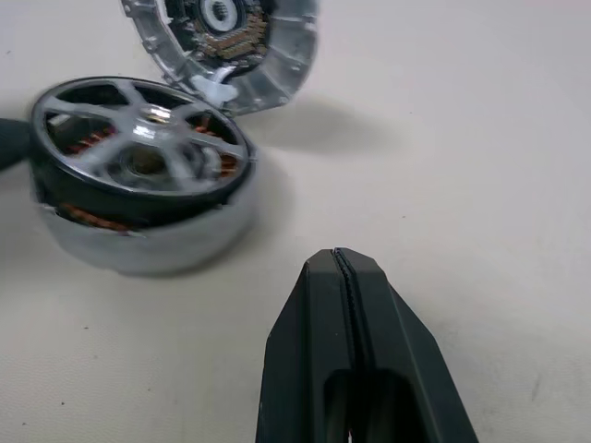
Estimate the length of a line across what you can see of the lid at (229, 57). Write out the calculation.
Real span: about 7.9 cm
Edge pixels: (152, 57), (314, 57)
Span in the image = 314 - 152 = 162 px
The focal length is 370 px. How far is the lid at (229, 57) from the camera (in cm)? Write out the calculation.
Distance = focal length * real span / span in the image = 370 * 7.9 / 162 = 18.0 cm
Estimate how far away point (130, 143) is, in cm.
14.0
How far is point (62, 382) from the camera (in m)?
0.124
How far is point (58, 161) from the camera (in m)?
0.125
